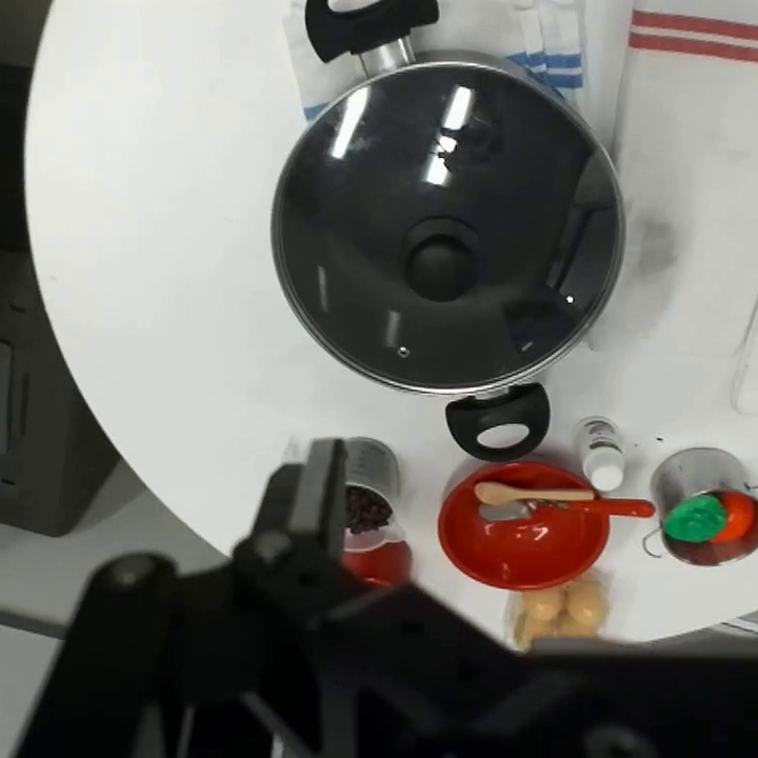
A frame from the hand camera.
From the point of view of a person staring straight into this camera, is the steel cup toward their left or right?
left
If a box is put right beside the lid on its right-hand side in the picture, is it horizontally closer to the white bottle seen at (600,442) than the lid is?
yes
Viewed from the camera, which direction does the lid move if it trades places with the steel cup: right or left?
right
